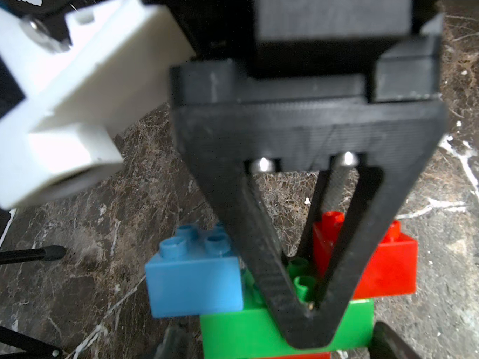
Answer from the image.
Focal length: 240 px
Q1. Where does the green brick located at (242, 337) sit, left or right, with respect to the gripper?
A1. left

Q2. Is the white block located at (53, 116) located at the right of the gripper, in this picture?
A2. no

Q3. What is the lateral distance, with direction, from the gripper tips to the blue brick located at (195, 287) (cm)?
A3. 2.7cm to the left

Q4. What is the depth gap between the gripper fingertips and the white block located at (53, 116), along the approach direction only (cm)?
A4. approx. 1.0cm

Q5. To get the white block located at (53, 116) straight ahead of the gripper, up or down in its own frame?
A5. up

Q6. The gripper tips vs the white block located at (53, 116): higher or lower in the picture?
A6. lower

